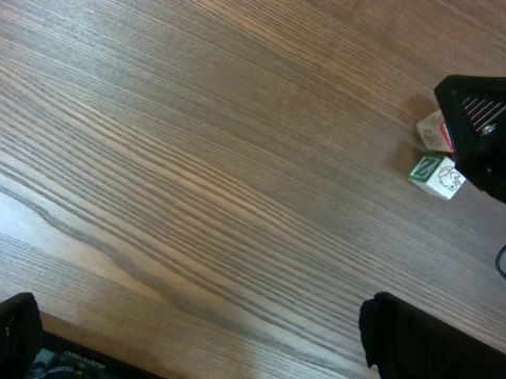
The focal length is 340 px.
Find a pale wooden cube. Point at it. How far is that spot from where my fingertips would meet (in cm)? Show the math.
Where the fingertips would meet: at (203, 311), depth ~ 9.5 cm
Pale wooden cube: at (435, 177), depth ~ 30.9 cm
Forward = object depth - fingertip depth = 30.9 - 9.5 = 21.4 cm
Right of the fingertips ~ 21.0 cm
Down from the fingertips ~ -4.5 cm
Total distance = sqrt(forward**2 + right**2 + down**2) = sqrt(21.4**2 + 21.0**2 + (-4.5)**2) = 30.3 cm
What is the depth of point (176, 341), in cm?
36.5
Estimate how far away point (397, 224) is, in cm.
34.9
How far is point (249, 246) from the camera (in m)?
0.347
